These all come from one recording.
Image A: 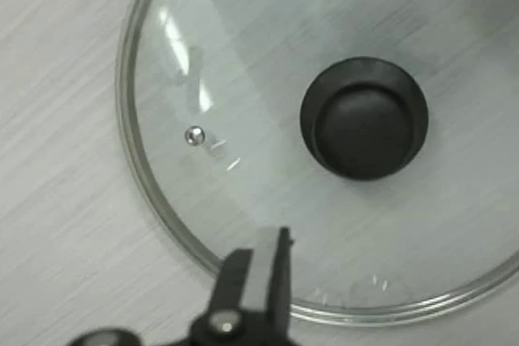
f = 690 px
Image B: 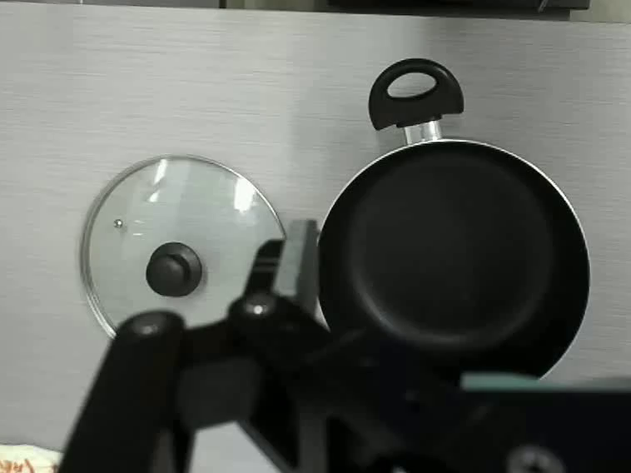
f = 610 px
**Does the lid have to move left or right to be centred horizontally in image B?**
Right.

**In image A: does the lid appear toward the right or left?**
Right.

